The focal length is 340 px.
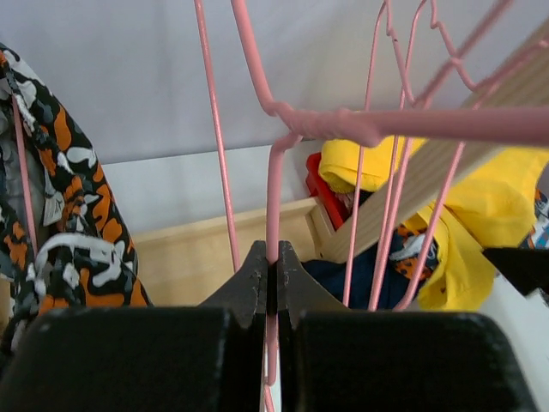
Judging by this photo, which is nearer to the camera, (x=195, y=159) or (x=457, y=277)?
(x=457, y=277)

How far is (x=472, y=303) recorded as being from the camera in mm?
520

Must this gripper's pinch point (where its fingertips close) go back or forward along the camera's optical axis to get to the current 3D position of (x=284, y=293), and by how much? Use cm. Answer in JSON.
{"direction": "back", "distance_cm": 6.1}

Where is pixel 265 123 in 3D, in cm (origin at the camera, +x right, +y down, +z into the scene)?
(-2.4, -17.1, 67.1)

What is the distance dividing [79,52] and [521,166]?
0.742m

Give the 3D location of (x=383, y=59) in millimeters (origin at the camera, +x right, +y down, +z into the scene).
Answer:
(189, -264, 591)

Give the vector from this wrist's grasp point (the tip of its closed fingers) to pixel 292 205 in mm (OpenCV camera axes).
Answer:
(29, -24, 486)

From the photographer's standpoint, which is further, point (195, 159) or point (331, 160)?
point (195, 159)

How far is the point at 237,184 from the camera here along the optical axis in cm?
68.0

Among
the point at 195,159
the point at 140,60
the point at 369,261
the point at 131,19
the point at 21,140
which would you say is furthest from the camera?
the point at 195,159

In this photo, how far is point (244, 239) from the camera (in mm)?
626

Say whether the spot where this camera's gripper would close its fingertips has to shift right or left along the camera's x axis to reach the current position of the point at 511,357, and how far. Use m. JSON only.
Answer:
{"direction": "right", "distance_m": 0.024}

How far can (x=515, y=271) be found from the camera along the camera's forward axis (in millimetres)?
420

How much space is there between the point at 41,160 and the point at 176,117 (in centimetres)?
35.0

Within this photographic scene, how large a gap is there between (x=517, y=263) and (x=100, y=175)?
50.8 centimetres

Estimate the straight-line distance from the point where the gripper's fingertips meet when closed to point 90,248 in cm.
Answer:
16.6

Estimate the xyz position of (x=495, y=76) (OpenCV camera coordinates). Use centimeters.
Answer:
(16.4, -9.9, 24.9)

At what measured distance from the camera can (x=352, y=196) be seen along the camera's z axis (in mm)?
654

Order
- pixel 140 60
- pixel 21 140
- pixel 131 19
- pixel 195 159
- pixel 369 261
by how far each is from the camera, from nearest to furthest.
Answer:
1. pixel 21 140
2. pixel 131 19
3. pixel 140 60
4. pixel 369 261
5. pixel 195 159

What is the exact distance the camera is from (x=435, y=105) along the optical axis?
30.77 inches

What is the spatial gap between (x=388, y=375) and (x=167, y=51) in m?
0.515

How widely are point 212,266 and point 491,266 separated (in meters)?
0.460

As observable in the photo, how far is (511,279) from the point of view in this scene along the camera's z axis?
0.427 m

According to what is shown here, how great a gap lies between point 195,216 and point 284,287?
563 millimetres

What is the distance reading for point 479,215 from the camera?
0.576 meters

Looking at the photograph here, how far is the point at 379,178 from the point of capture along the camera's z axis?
59.3 centimetres

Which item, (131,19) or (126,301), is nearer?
(126,301)
